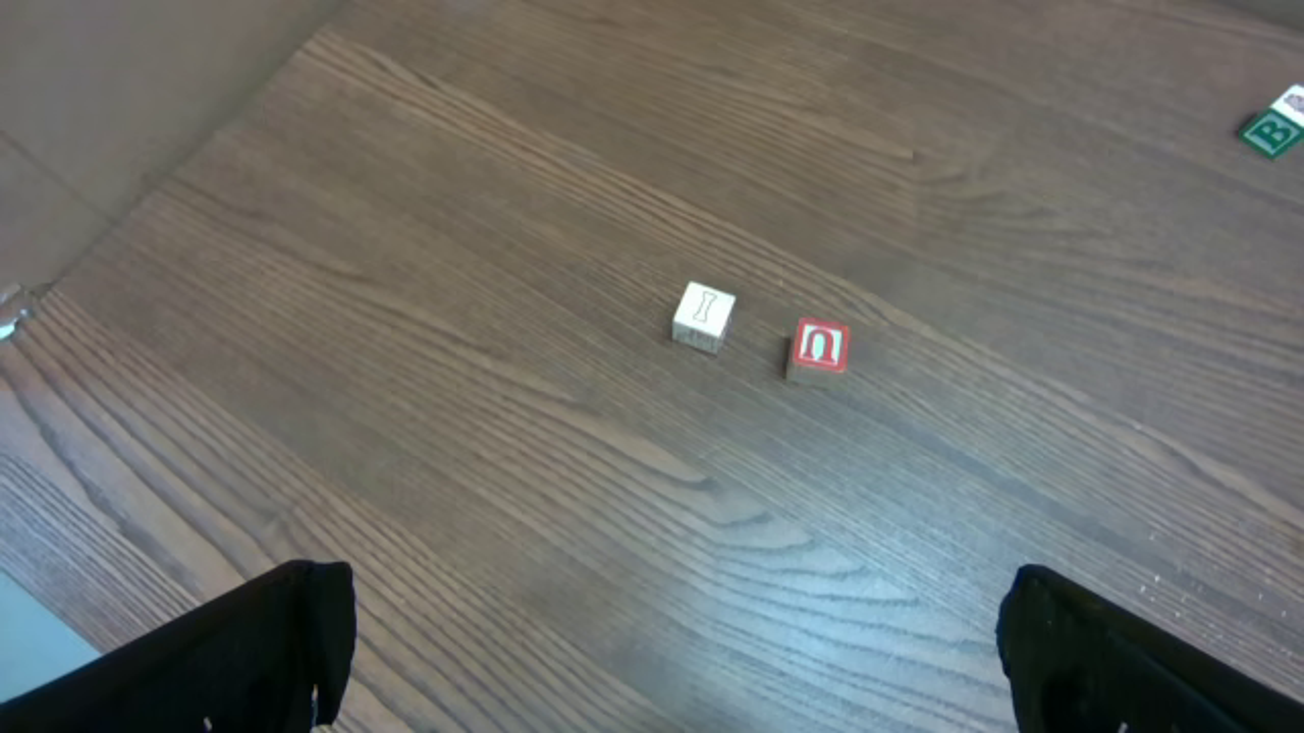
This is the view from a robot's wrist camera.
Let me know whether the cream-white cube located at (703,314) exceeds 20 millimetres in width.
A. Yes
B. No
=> A.
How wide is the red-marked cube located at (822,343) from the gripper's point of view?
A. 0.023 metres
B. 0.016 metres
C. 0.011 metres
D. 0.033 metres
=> D.
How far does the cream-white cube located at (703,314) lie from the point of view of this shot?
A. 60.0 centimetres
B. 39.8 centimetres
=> B.
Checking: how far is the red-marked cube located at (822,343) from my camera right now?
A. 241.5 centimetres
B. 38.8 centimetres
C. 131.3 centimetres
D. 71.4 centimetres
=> B.
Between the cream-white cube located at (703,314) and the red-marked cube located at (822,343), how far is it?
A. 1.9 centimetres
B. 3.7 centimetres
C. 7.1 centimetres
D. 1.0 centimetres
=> C.
